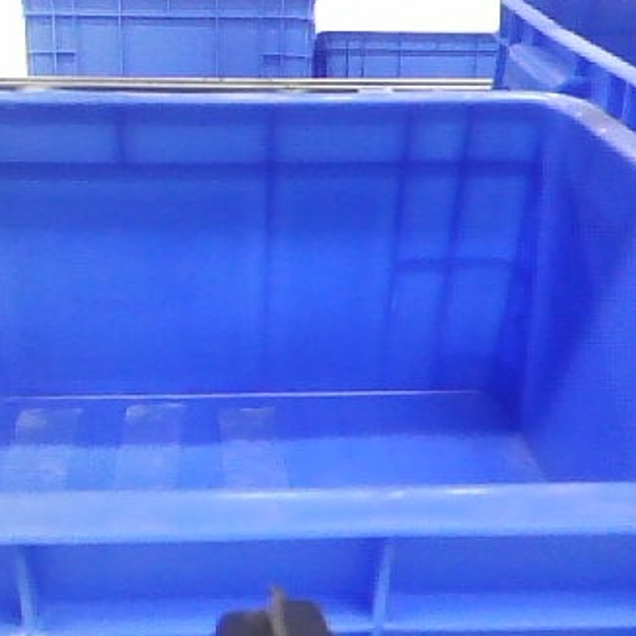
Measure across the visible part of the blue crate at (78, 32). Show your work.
Actual size ~ 42.4 cm
Edge pixels: (25, 33), (313, 37)
Apparent size = sqrt((313 - 25)**2 + (37 - 33)**2) = 288 px
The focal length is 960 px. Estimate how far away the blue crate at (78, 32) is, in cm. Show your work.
Depth = focal length * actual size / apparent size = 960 * 42.4 / 288 = 141.3 cm
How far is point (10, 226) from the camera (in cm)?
46.1
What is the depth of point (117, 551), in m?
0.181
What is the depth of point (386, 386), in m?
0.523
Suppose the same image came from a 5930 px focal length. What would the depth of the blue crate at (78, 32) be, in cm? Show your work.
Depth = focal length * actual size / apparent size = 5930 * 42.4 / 288 = 873.0 cm
